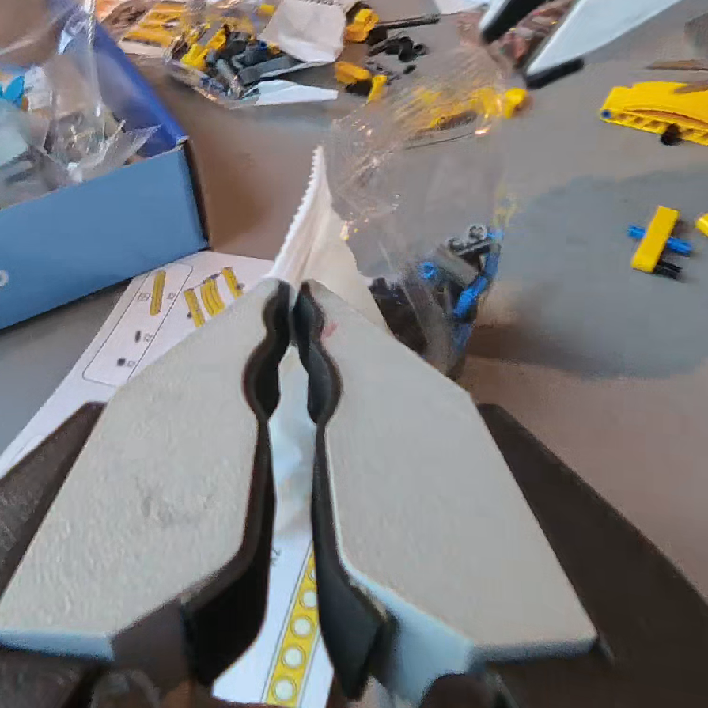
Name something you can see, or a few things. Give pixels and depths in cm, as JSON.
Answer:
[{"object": "grey table", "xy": [688, 448], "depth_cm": 22.7}]

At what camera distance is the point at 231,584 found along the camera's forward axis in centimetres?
6.9

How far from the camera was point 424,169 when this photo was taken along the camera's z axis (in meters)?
0.181

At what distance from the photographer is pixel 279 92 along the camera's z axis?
0.352m

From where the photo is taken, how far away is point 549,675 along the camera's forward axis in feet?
0.211

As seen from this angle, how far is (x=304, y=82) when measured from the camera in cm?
37.8

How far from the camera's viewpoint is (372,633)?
0.071 metres
